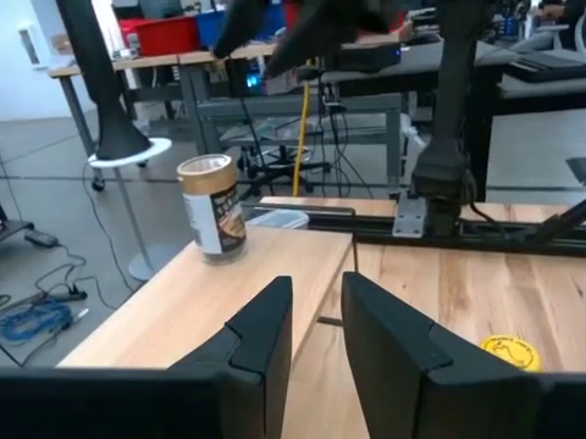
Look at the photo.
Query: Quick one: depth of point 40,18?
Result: about 4.54 metres
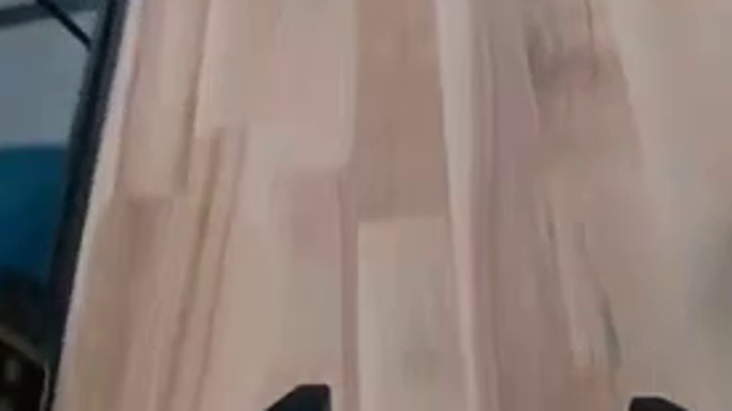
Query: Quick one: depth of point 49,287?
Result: about 0.42 metres
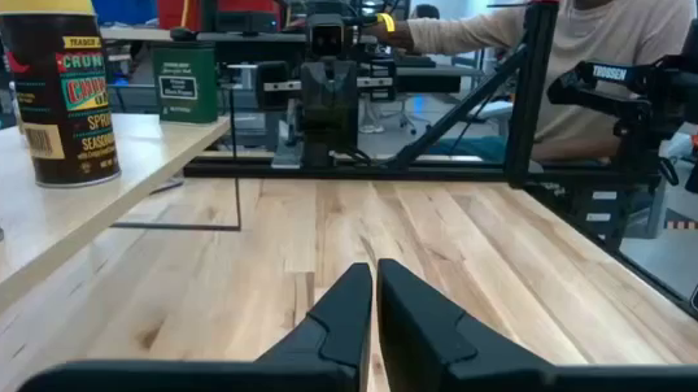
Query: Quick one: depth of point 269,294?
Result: about 0.41 metres
